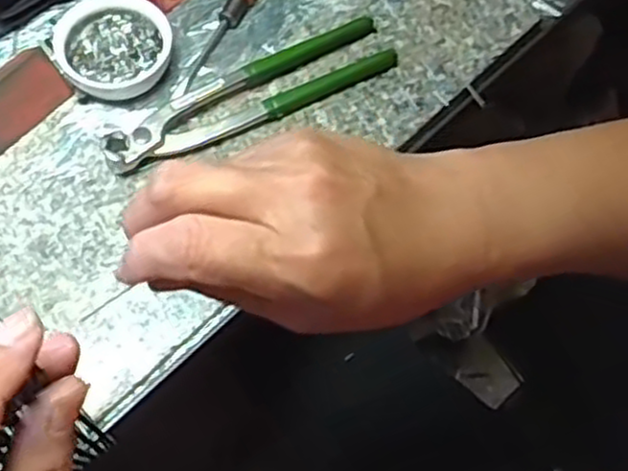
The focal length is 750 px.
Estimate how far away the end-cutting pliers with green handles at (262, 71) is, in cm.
48.3
